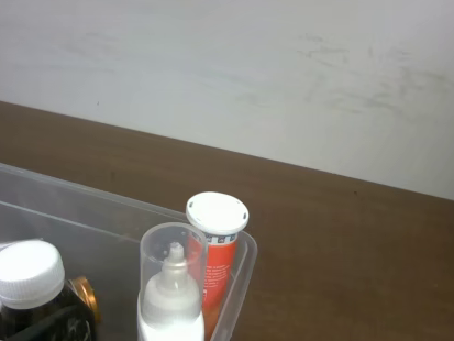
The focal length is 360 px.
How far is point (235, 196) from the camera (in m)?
0.500
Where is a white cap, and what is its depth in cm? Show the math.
Position in the image: (28, 266)
Edge pixels: (20, 242), (35, 307)
Size in pixels = √((35 − 20)² + (307 − 242)²) = 67 px
True size ≈ 3.4 cm
Depth = focal length × true size / size in pixels = 360 × 3.4 / 67 = 18.3 cm
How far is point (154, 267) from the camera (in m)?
0.171
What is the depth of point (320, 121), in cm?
59.4
